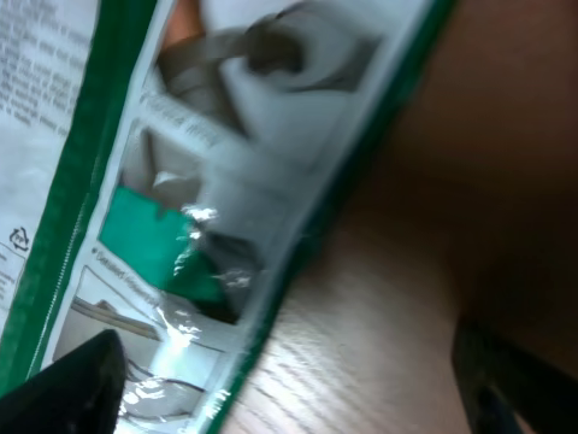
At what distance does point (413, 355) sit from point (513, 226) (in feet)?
0.141

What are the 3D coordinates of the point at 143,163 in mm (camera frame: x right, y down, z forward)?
(-40, -15, 107)

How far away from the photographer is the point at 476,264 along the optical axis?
9.9 centimetres

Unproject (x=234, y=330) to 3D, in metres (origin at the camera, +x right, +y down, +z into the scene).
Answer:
(-0.015, 0.032, 0.109)

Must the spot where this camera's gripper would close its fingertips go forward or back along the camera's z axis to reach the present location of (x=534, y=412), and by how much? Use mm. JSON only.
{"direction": "back", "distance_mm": 28}

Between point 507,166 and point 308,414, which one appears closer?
point 507,166

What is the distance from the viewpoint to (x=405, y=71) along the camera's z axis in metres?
0.092

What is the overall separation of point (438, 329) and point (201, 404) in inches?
2.83

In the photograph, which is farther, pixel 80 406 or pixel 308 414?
pixel 308 414

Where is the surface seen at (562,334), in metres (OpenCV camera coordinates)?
(0.066, 0.028, 0.096)

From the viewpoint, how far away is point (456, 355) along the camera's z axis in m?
0.095

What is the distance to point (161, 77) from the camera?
10.1cm

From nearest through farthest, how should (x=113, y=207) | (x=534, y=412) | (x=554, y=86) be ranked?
(x=534, y=412) → (x=554, y=86) → (x=113, y=207)

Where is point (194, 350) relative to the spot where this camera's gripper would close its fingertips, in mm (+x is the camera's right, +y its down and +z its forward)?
(-25, 4, 17)

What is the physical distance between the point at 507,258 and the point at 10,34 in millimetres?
160

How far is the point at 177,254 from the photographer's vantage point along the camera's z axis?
10.8 cm

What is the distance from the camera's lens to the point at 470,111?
3.72 inches

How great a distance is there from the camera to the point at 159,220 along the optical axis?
10.8 cm

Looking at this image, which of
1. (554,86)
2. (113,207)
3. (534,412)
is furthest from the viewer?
(113,207)

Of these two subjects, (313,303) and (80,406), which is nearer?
(80,406)

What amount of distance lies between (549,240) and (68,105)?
0.136m

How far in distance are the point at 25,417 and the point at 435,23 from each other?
0.363 feet

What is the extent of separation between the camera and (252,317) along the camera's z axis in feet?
0.356

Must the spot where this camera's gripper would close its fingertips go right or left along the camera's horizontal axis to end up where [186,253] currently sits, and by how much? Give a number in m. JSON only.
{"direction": "left", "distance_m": 0.026}

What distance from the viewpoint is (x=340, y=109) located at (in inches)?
3.68

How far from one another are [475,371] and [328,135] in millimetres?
63

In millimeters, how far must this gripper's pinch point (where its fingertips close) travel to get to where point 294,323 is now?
23
